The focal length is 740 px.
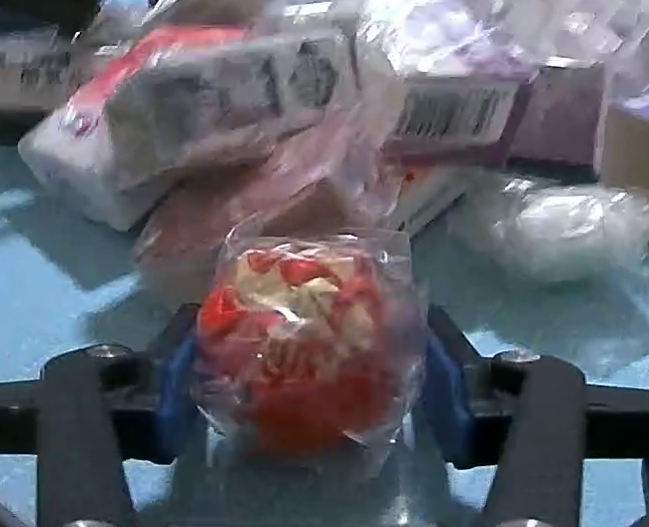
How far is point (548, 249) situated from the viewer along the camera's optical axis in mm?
179

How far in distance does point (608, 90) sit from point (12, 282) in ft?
0.652

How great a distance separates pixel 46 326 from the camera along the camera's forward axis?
0.182 meters

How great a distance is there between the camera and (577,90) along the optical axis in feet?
0.776

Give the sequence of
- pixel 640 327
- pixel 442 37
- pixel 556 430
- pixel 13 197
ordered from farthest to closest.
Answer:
pixel 13 197 > pixel 442 37 > pixel 640 327 > pixel 556 430

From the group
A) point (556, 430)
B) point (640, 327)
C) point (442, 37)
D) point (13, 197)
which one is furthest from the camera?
point (13, 197)

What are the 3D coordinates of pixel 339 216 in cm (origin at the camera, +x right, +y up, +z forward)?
(0.3, 1.0, 15.3)

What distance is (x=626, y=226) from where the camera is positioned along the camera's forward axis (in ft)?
0.579

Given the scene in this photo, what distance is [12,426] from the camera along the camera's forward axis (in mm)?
89

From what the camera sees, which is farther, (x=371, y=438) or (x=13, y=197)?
(x=13, y=197)

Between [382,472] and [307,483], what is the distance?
1.5 centimetres

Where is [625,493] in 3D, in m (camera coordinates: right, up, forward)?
(0.058, -0.047, 0.133)

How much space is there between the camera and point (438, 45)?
0.204m

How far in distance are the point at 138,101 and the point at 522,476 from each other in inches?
5.45

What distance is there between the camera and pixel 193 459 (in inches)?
5.78

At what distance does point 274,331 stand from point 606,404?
0.053 metres

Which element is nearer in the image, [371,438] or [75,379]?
[75,379]

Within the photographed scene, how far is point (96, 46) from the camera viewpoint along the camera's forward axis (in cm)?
25.8

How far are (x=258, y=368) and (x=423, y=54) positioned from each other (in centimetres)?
11.7

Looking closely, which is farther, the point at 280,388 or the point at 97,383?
the point at 280,388

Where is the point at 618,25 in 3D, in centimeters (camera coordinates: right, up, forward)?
(10.7, 8.3, 24.5)

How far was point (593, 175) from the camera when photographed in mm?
254

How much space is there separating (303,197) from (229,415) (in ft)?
0.169
